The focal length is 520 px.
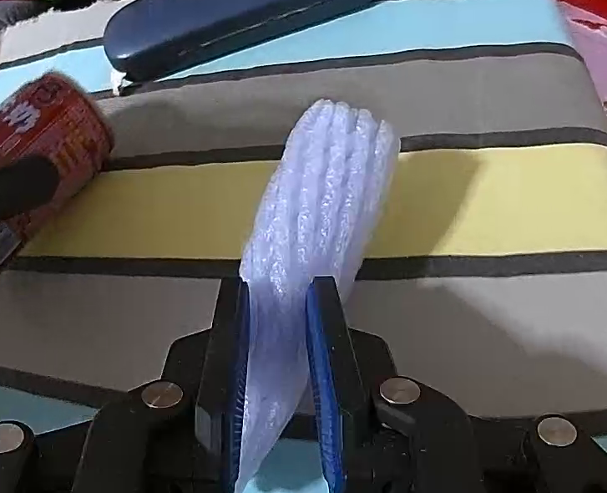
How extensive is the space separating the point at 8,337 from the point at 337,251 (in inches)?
5.44

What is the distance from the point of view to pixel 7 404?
163 millimetres

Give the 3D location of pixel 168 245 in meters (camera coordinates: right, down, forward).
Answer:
(-0.050, 0.000, 0.186)

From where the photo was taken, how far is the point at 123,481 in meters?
0.06

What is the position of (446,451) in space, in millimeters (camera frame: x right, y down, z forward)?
(21, 30, 68)

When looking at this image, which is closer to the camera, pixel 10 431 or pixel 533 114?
pixel 10 431

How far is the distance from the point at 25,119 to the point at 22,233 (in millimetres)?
46

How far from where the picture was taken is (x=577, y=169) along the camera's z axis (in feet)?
0.53

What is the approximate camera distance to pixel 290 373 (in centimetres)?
12.4

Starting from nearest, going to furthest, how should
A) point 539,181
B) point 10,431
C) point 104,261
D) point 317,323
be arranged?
point 10,431, point 317,323, point 539,181, point 104,261

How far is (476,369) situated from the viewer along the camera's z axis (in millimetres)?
138

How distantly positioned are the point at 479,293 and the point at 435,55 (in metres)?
0.11

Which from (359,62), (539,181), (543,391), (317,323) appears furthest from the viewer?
(359,62)

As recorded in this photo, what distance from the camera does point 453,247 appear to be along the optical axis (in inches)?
6.29

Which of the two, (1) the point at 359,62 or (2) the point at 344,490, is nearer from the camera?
(2) the point at 344,490

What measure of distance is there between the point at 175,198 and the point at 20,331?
0.273 feet

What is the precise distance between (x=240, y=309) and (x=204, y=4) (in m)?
0.18

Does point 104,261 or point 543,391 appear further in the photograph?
point 104,261

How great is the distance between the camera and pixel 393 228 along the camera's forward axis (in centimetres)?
16.9

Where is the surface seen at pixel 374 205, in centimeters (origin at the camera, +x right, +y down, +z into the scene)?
(1.9, -1.0, 13.5)

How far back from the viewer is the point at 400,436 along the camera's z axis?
0.08 metres

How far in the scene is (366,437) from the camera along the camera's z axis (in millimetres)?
77

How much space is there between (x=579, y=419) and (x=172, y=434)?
10.9 centimetres
